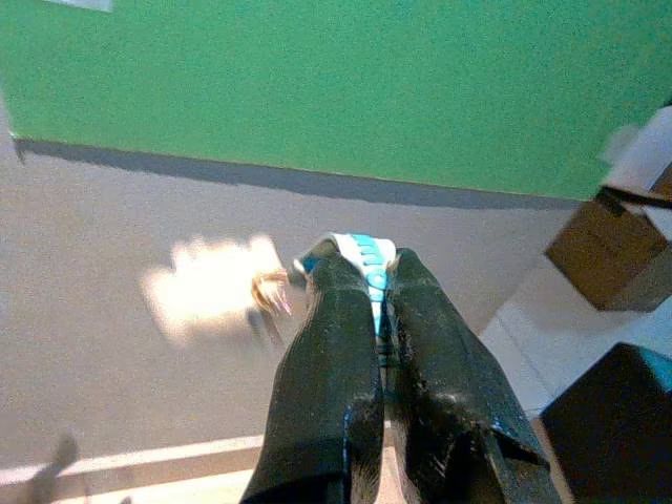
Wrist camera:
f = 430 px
Can you tell how far the keys seen at (352, 257) is from the camera in inches? Just the number. -> 3.8
is the surface at (174, 93) further away than 20 inches from cam
Yes or no? -> no
Order the surface at (330, 149) and the surface at (105, 400) by distance to the camera: which is closest? -> surface at (330, 149)
If you stretched a string from the surface at (171, 191) straight to the keys seen at (352, 257), how long would it be in inches? Just the number. -> 11.7
How do the surface at (602, 176) and the surface at (97, 41) compare, which is closer to the camera? -> surface at (97, 41)
I want to know how far the surface at (240, 61) is from the camera. Use inches. Just the number. -> 11.6
how far apart the surface at (97, 41) and the surface at (105, 400)
Use inches. Just the number. -> 17.6
